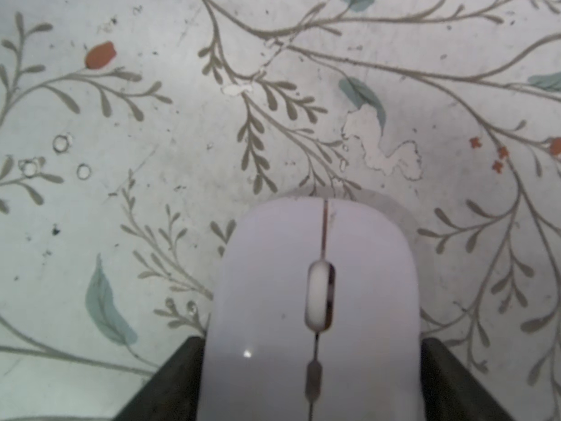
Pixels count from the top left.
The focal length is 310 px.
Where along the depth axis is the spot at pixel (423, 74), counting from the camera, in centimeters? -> 9.7 cm
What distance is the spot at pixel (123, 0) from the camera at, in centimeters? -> 10.8 cm
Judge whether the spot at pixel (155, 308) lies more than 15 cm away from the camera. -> No
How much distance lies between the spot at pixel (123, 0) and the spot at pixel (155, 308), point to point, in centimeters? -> 9.9 cm
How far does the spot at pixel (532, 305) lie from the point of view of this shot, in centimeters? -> 9.5 cm
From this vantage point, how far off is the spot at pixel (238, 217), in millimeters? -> 105 mm
